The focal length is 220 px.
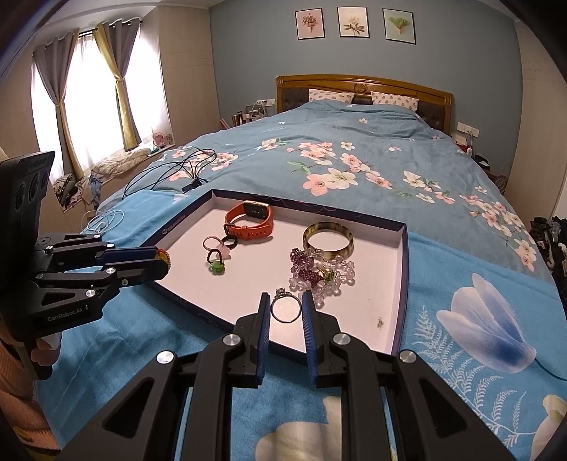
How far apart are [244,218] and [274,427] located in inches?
10.61

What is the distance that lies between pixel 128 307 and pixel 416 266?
340 mm

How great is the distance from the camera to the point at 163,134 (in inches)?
79.18

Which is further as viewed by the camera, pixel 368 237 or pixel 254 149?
pixel 254 149

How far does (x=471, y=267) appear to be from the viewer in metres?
0.204

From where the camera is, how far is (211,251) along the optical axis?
242mm

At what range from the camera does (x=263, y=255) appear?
25.4 centimetres

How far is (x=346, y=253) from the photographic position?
0.791ft

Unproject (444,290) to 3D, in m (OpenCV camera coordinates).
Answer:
(0.177, 0.050, 0.189)

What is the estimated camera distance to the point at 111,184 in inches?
60.16

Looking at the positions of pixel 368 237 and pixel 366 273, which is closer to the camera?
pixel 366 273

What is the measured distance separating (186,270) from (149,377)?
0.671 ft

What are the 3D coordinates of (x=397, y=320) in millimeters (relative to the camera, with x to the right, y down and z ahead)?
(96, 63, 160)

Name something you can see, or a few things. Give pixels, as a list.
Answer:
- silver ring [285, 308]

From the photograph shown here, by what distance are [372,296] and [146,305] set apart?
0.245 m

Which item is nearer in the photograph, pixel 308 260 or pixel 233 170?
pixel 308 260

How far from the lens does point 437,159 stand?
79.8cm

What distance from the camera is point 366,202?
1.487 feet
